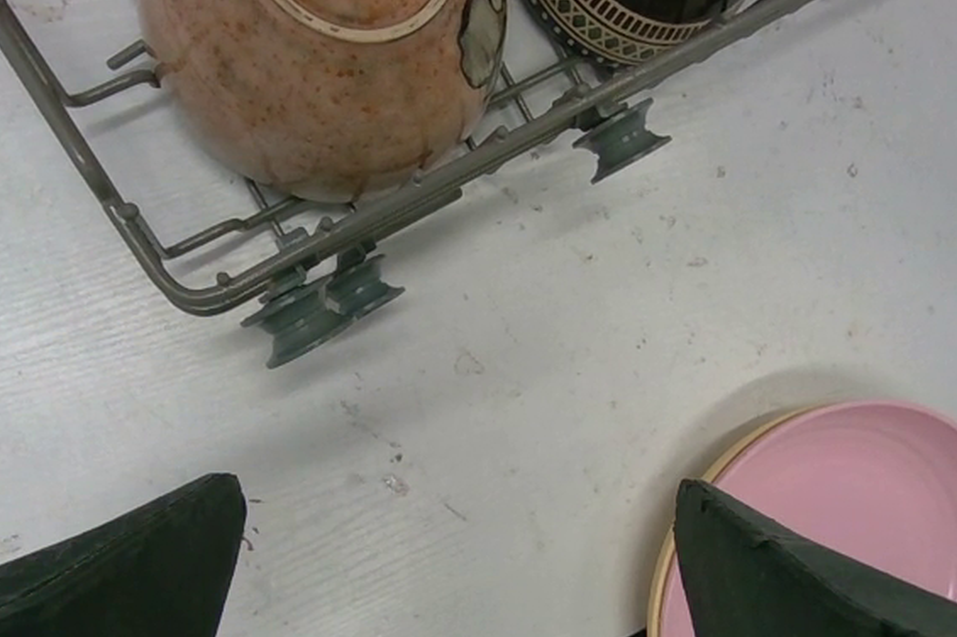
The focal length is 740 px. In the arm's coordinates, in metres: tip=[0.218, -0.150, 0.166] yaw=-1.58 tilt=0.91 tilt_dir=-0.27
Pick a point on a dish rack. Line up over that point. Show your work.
Dish rack: at (319, 302)
Spot straight below the gripper: (350, 441)
Offset right in the image ≈ -0.020 m
Offset up in the image ≈ 0.046 m
Image right, in the arm's axes = (cos(yaw), sin(yaw)) = (cos(-1.58), sin(-1.58)) = (-0.009, -1.000)
Image up, in the arm's axes = (-sin(yaw), cos(yaw)) = (1.000, -0.009)
Move = offset right * image right + offset up * image up = -0.020 * (-0.009, -1.000) + 0.046 * (1.000, -0.009) = (0.046, 0.020) m
New position = tip + move = (0.218, -0.150) + (0.046, 0.020) = (0.264, -0.130) m
Distance to move = sqrt(0.046^2 + 0.020^2) = 0.050 m
Lined up to begin with (within 0.02 m)? 0.050 >= 0.02, so no
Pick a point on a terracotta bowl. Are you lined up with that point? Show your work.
Terracotta bowl: at (329, 85)
Spot straight below the gripper: (350, 441)
Offset right in the image ≈ -0.017 m
Offset up in the image ≈ 0.113 m
Image right, in the arm's axes = (cos(yaw), sin(yaw)) = (cos(-1.58), sin(-1.58)) = (-0.009, -1.000)
Image up, in the arm's axes = (-sin(yaw), cos(yaw)) = (1.000, -0.009)
Move = offset right * image right + offset up * image up = -0.017 * (-0.009, -1.000) + 0.113 * (1.000, -0.009) = (0.113, 0.016) m
New position = tip + move = (0.218, -0.150) + (0.113, 0.016) = (0.331, -0.134) m
Distance to move = sqrt(0.113^2 + 0.016^2) = 0.114 m
Lined up (within 0.02 m)? 0.114 >= 0.02, so no
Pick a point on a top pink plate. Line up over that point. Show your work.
Top pink plate: at (868, 475)
Spot straight below the gripper: (350, 441)
Offset right in the image ≈ 0.249 m
Offset up in the image ≈ -0.019 m
Image right, in the arm's axes = (cos(yaw), sin(yaw)) = (cos(-1.58), sin(-1.58)) = (-0.009, -1.000)
Image up, in the arm's axes = (-sin(yaw), cos(yaw)) = (1.000, -0.009)
Move = offset right * image right + offset up * image up = 0.249 * (-0.009, -1.000) + (-0.019) * (1.000, -0.009) = (-0.021, -0.249) m
New position = tip + move = (0.218, -0.150) + (-0.021, -0.249) = (0.197, -0.399) m
Distance to move = sqrt((-0.021)^2 + (-0.249)^2) = 0.250 m
Lined up to begin with (within 0.02 m)? 0.250 >= 0.02, so no
